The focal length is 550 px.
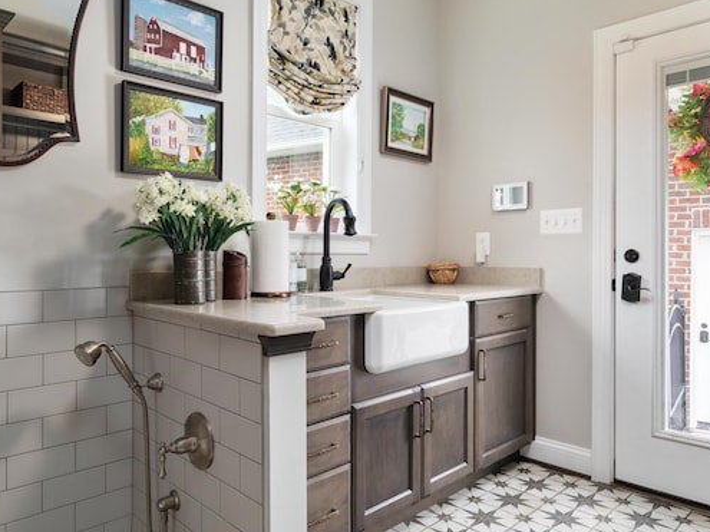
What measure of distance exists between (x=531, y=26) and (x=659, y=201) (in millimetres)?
1164

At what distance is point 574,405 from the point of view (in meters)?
2.80

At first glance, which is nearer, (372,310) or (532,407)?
(372,310)

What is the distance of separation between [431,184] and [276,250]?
1471 mm

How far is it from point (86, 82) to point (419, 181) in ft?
6.22

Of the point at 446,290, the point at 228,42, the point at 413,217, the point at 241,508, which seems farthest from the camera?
the point at 413,217

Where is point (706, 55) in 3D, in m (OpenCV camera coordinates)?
(1.50, -0.90, 2.43)

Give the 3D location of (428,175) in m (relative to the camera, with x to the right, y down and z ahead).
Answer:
(0.43, -0.54, 3.29)

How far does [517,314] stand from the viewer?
111 inches

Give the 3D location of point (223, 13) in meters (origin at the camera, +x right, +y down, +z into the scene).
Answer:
(-0.54, -1.03, 2.23)

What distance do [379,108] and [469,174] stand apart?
664 millimetres

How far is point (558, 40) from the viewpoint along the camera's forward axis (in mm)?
2878

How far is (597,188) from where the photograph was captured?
2709 mm

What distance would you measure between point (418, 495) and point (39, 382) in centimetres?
144

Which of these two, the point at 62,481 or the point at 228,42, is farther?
the point at 228,42

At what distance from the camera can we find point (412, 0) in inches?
125

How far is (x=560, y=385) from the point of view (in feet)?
9.38

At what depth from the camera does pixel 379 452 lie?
2013 mm

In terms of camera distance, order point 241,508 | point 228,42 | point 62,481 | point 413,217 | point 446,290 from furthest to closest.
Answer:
point 413,217 → point 446,290 → point 228,42 → point 62,481 → point 241,508

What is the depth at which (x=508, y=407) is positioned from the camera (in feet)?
9.01

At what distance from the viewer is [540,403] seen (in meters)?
2.93

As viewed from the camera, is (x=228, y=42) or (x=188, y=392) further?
(x=228, y=42)

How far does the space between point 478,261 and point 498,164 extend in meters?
0.55
